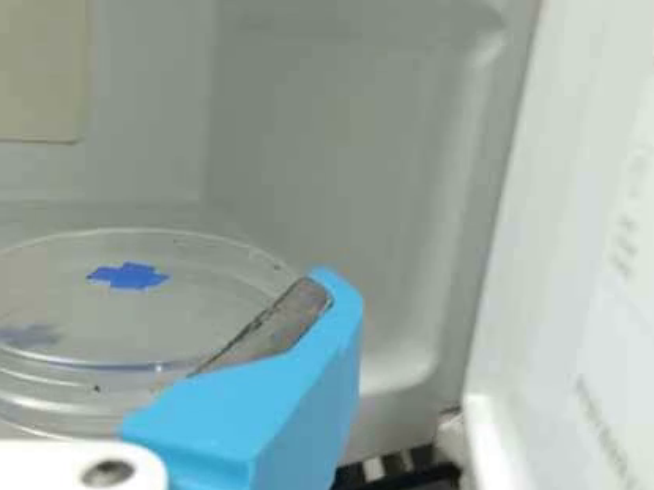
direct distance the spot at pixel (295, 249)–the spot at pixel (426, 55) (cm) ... 15
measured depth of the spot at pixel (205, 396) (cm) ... 8
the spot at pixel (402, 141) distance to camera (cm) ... 31
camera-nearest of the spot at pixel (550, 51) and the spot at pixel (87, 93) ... spot at pixel (550, 51)
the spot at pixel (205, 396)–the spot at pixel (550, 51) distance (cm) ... 19
